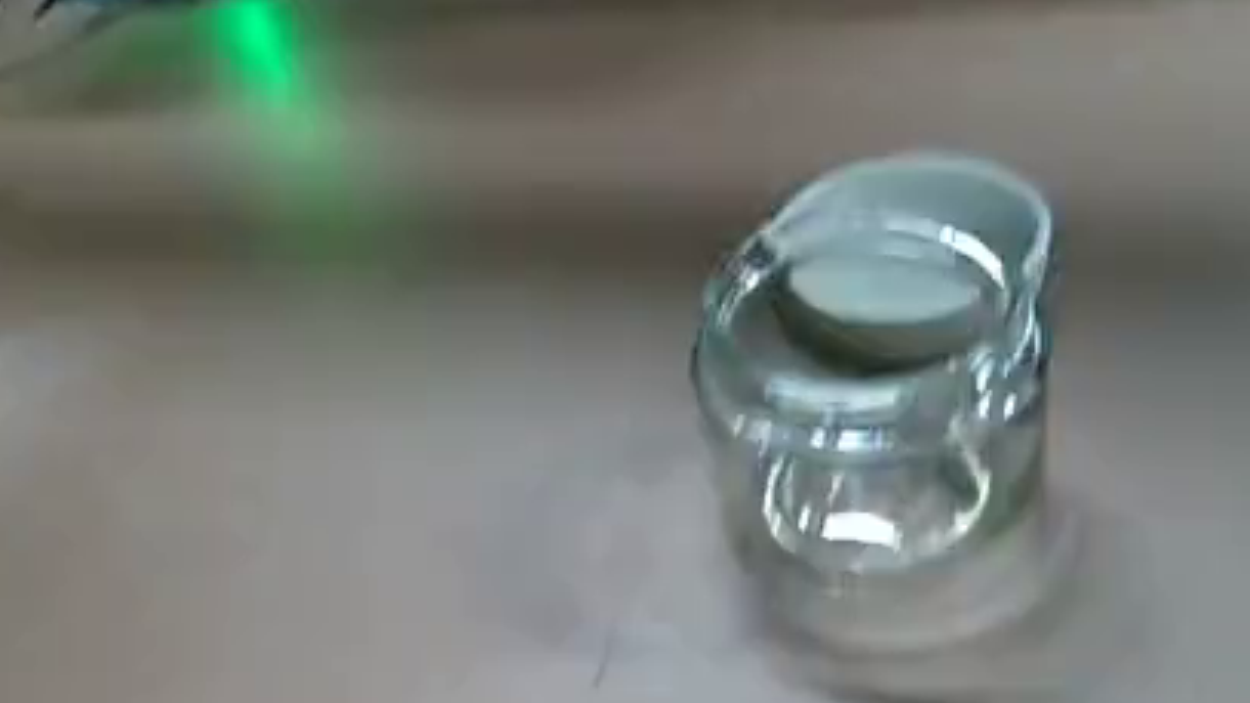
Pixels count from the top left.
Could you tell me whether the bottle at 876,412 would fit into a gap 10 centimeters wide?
Yep.

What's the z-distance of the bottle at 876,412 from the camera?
28.3 centimeters or so.

